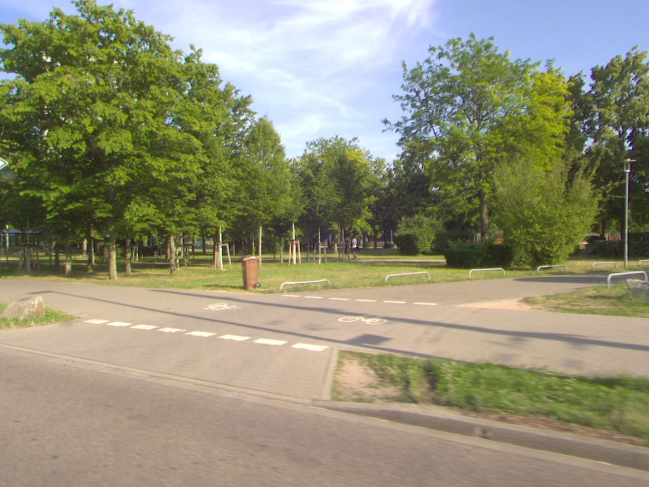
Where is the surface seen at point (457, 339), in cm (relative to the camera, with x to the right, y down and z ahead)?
(195, 136, 732)

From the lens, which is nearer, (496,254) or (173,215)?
(173,215)

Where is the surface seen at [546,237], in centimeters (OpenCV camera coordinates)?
(985, -23, 2226)

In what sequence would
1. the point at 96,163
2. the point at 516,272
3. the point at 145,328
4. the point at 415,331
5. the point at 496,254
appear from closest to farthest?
the point at 415,331, the point at 145,328, the point at 96,163, the point at 516,272, the point at 496,254

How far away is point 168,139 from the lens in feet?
56.6

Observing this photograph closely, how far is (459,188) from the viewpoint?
2770cm

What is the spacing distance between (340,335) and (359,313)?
193 centimetres

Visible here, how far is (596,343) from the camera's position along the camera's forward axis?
270 inches

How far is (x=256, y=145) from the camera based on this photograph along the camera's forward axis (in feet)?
82.9

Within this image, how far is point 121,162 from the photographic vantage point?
698 inches

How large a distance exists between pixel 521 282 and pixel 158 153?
42.4 ft

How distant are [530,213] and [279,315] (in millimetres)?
15312

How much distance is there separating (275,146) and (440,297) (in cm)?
1626

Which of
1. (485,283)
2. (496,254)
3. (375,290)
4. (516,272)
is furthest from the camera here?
(496,254)

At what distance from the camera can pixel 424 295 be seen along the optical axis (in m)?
12.2

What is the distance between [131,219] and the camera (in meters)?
16.8

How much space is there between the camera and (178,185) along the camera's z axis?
675 inches

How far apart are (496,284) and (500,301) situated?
15.3ft

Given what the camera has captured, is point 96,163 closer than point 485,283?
No

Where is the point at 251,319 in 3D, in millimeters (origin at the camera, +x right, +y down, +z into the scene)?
(-1369, 1369, 9228)

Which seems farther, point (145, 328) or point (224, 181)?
point (224, 181)

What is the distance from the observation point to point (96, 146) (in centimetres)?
1651

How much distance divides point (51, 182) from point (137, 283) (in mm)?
5012
